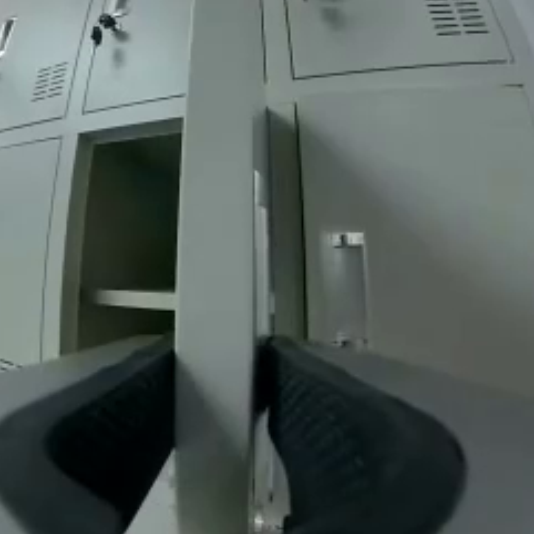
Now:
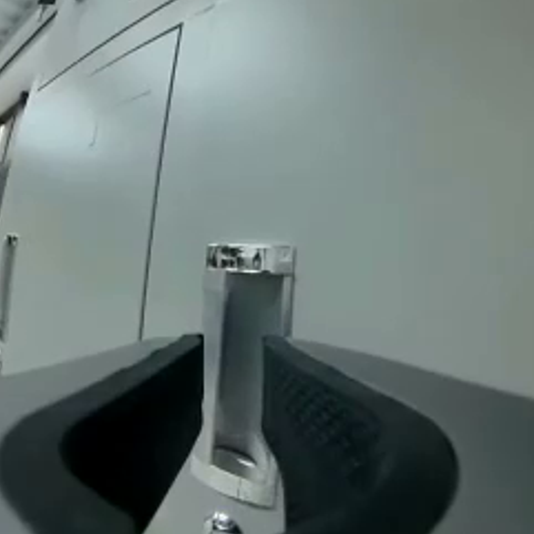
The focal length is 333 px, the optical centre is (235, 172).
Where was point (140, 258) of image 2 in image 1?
[43, 247]
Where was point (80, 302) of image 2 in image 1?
[12, 270]
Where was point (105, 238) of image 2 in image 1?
[24, 239]
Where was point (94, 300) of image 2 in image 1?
[19, 268]
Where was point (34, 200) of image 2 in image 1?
out of view
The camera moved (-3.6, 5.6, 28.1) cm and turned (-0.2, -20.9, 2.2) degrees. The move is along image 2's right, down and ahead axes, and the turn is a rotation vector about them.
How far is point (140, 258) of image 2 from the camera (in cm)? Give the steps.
Match in image 1: (43, 247)
Lens distortion: too large to triangulate
Depth: about 17.6 cm
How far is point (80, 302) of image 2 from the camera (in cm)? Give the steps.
Match in image 1: (12, 270)
Lens distortion: too large to triangulate
Depth: about 20.0 cm
